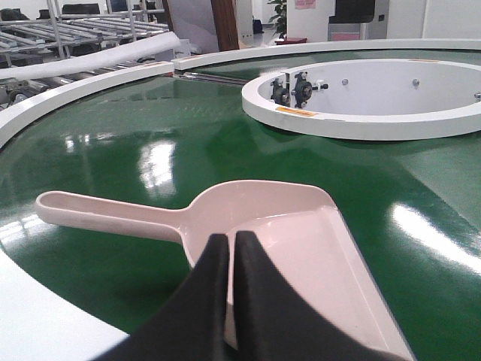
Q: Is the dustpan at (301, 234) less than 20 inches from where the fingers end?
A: yep
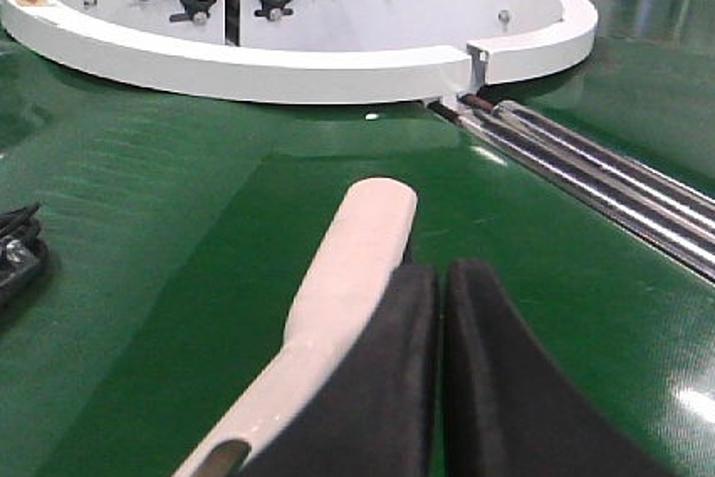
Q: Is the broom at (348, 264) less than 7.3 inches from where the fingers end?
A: nope
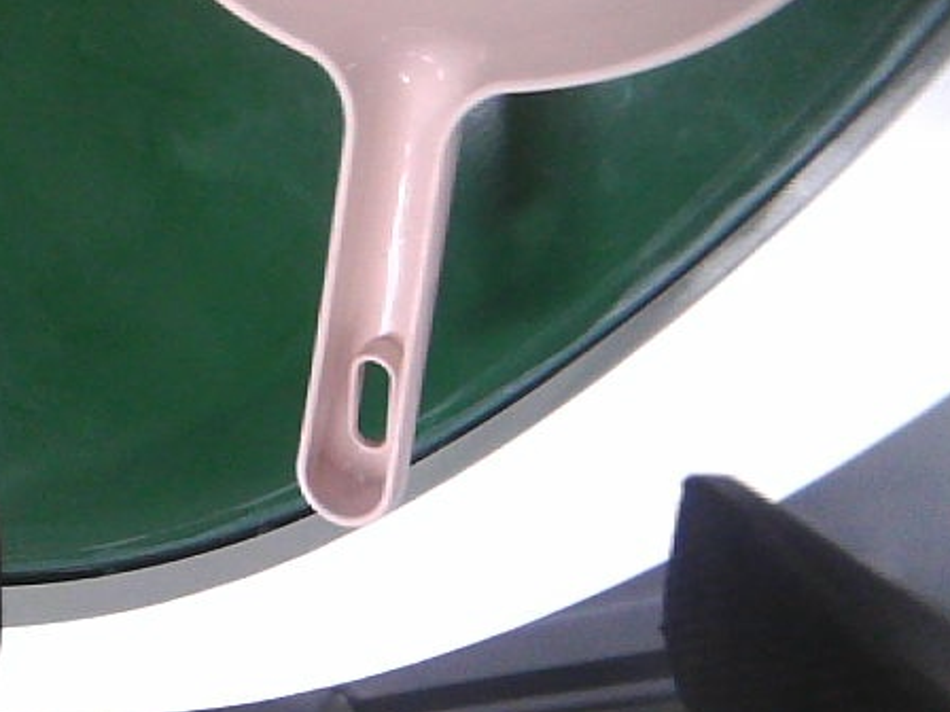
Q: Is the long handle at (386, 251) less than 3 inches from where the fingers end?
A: nope
